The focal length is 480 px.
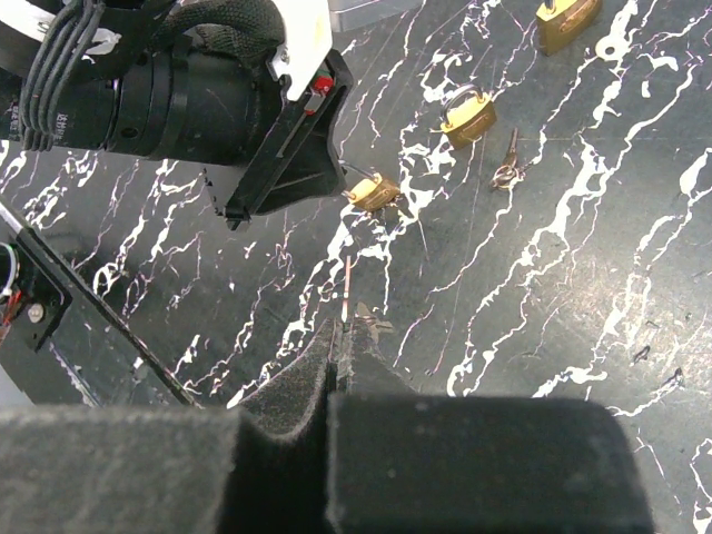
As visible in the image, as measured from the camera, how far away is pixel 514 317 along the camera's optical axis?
31.5 centimetres

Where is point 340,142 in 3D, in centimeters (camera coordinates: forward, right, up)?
(39.3, -1.2, 10.0)

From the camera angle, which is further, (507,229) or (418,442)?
(507,229)

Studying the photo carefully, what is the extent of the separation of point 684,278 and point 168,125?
29.1 centimetres

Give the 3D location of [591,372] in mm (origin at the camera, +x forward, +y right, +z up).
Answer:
(291, 145, -65)

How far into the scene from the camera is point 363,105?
390 mm

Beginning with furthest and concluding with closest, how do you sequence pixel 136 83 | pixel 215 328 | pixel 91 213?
pixel 91 213
pixel 215 328
pixel 136 83

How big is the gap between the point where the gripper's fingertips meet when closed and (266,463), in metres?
0.103

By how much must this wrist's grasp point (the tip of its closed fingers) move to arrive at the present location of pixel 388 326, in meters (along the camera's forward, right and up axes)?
(0.201, 0.028, -0.024)

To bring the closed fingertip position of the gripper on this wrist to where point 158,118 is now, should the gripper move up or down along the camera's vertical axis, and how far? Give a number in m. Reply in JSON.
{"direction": "up", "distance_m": 0.077}

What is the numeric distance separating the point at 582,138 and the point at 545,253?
0.081m

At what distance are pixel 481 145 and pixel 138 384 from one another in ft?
1.179

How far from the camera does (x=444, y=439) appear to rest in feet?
0.105

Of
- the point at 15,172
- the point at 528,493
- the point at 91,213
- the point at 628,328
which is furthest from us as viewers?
the point at 15,172

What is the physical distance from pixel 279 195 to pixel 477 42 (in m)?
0.201

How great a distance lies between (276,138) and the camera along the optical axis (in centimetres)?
21.4

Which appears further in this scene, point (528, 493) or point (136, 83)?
point (136, 83)

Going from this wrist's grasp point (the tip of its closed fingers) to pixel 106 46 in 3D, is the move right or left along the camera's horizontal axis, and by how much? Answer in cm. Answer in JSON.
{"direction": "left", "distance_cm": 7.4}

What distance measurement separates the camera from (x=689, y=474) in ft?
0.860

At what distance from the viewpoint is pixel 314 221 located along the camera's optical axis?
391mm

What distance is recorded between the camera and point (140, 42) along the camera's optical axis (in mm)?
156

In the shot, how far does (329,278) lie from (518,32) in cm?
22.8

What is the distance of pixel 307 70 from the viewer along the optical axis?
0.191m

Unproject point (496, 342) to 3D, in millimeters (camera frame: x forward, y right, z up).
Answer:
(317, 94, -50)

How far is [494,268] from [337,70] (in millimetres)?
177

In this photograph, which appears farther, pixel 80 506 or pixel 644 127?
pixel 644 127

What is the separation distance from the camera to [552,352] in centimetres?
30.2
